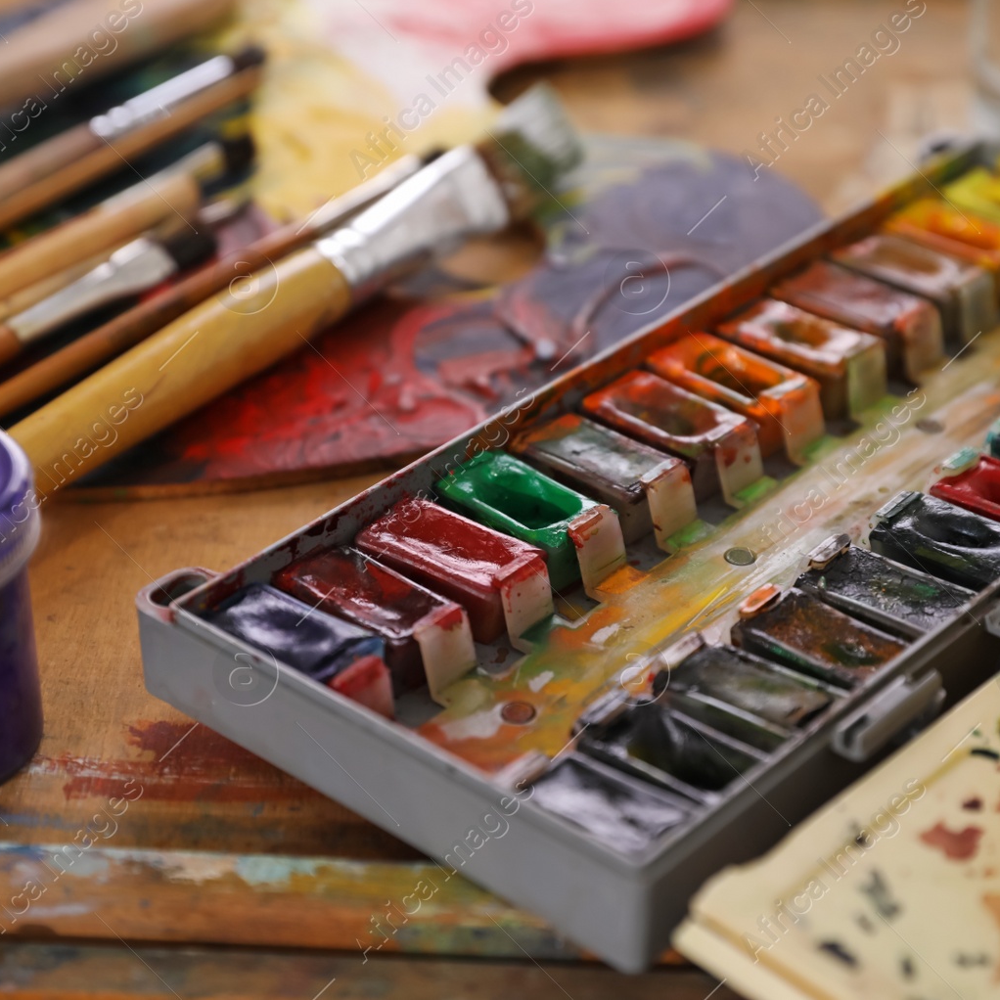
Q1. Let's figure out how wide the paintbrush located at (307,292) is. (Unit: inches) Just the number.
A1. 0.6

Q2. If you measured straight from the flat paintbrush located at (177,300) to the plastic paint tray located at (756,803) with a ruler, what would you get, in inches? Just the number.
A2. 6.6

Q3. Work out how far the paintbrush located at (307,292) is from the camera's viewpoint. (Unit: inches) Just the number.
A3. 18.6

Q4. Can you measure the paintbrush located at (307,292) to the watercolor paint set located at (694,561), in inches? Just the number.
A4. 3.9

